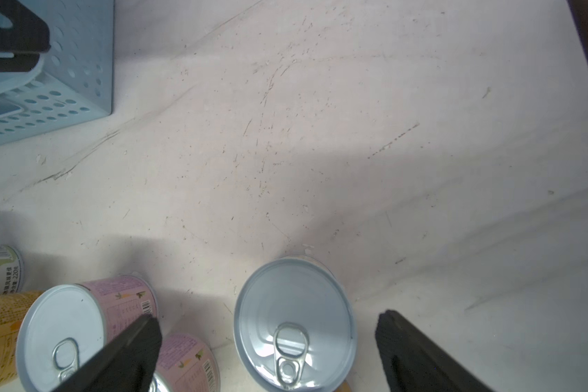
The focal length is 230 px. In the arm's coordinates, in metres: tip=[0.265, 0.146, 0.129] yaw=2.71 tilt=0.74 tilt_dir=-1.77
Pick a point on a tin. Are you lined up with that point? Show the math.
Tin: pixel (294, 323)
Where the gripper would land, going straight down: (285, 300)
Offset right in the picture ≈ 0.005 m
Offset up in the picture ≈ -0.012 m
Picture right, in the arm's axes = (cos(yaw), sin(yaw)) = (cos(2.71), sin(2.71)) = (-0.908, 0.418)
Picture up, in the arm's axes = (-sin(yaw), cos(yaw)) = (-0.418, -0.908)
Move = offset right × picture right + offset up × picture up = 0.005 × (-0.908, 0.418) + (-0.012) × (-0.418, -0.908) = (0.000, 0.013) m
Goal = tip + move = (0.265, 0.146) + (0.000, 0.013) = (0.265, 0.159) m
Distance to move = √(0.000² + 0.013²) = 0.013 m
Lined up (within 0.02 m)? 0.013 < 0.02, so yes
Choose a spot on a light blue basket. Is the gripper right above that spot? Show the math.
Light blue basket: pixel (55, 97)
Where the gripper would land, going straight down: (285, 300)
Offset right in the picture ≈ -0.230 m
Offset up in the picture ≈ 0.167 m
Picture right, in the arm's axes = (cos(yaw), sin(yaw)) = (cos(2.71), sin(2.71)) = (-0.908, 0.418)
Picture up, in the arm's axes = (-sin(yaw), cos(yaw)) = (-0.418, -0.908)
Move = offset right × picture right + offset up × picture up = -0.230 × (-0.908, 0.418) + 0.167 × (-0.418, -0.908) = (0.139, -0.248) m
Goal = tip + move = (0.265, 0.146) + (0.139, -0.248) = (0.404, -0.102) m
Distance to move = √(0.139² + (-0.248)²) = 0.284 m
Lined up (within 0.02 m)? 0.284 ≥ 0.02, so no
